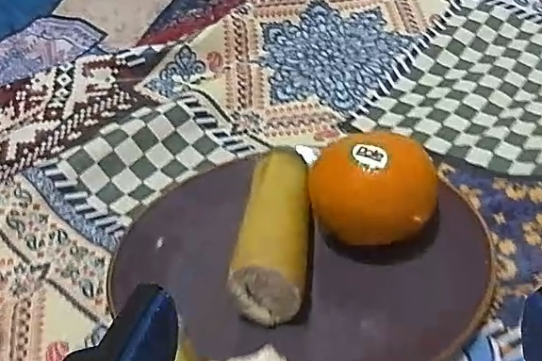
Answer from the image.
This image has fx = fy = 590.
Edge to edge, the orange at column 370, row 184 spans 65 mm.
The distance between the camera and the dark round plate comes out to 261 mm.
